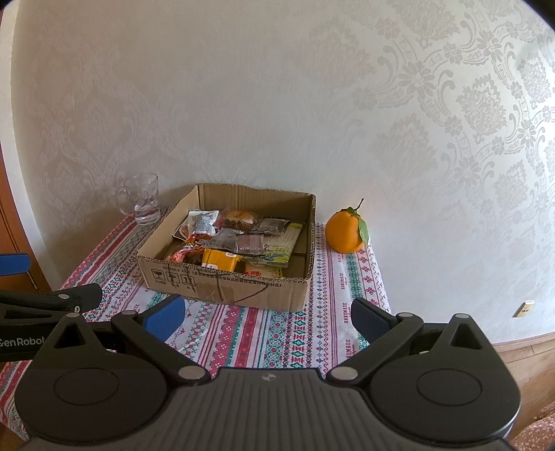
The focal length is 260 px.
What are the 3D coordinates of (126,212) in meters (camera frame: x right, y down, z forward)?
(-0.347, -0.060, 0.535)

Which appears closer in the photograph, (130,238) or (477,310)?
(130,238)

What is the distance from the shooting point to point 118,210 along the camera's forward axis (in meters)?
0.604

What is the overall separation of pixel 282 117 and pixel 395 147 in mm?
234

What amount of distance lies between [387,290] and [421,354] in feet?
2.145

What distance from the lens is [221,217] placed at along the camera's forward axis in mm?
499

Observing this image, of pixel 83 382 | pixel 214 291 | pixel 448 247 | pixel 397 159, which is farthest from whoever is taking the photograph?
pixel 448 247

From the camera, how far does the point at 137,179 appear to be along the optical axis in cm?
52.2

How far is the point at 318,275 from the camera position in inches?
17.12

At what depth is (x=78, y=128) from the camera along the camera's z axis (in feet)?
1.584

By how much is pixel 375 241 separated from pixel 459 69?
0.448 metres

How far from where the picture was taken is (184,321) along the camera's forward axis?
33.0cm

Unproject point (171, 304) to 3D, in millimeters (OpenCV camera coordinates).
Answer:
(-47, 31, 111)

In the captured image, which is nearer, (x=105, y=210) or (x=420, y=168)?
(x=420, y=168)

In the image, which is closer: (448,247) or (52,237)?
(448,247)

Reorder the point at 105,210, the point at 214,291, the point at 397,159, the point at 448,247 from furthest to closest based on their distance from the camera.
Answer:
the point at 105,210 > the point at 448,247 > the point at 397,159 > the point at 214,291

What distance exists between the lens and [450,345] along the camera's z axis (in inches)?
2.32

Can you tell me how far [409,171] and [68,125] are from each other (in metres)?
0.858

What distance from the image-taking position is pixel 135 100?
0.445 metres

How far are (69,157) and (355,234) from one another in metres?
0.765

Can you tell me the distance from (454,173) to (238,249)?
0.488 m

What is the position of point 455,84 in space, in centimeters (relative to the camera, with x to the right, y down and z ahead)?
(37.3, -31.4, 35.1)

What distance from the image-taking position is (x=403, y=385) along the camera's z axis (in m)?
0.047
